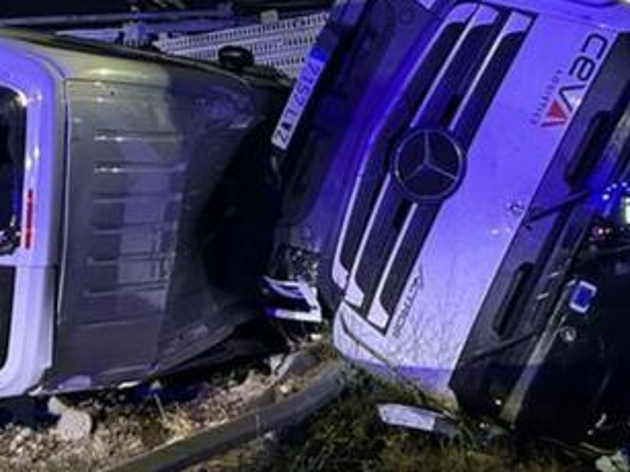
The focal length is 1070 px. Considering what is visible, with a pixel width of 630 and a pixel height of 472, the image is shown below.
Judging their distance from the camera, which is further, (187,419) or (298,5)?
(298,5)

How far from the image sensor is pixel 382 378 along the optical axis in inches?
153

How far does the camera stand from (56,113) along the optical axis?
378 cm

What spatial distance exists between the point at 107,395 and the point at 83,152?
1361mm

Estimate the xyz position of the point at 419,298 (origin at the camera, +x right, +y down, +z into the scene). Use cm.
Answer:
(33, 20, 368)

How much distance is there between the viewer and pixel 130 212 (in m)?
4.11

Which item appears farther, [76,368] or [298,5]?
[298,5]

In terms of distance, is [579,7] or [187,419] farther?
[187,419]

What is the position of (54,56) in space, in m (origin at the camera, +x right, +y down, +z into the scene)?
(-0.99, -0.68, 3.96)

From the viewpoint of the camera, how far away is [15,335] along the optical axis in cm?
387

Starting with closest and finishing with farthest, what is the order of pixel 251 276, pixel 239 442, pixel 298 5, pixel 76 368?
pixel 239 442 → pixel 76 368 → pixel 251 276 → pixel 298 5

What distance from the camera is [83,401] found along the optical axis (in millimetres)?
4630

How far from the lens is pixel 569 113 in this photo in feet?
11.6

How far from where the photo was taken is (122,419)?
178 inches

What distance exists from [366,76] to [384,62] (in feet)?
0.34

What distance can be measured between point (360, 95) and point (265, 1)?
3.43 meters

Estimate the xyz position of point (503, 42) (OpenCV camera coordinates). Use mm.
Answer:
(637, -670, 3775)

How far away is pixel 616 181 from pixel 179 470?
1.61m

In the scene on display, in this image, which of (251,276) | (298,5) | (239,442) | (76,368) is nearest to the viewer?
(239,442)

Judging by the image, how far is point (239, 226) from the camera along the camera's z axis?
188 inches

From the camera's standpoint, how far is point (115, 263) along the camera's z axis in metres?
4.07

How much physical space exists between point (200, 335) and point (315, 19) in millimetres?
2952

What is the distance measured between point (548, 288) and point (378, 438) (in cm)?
80
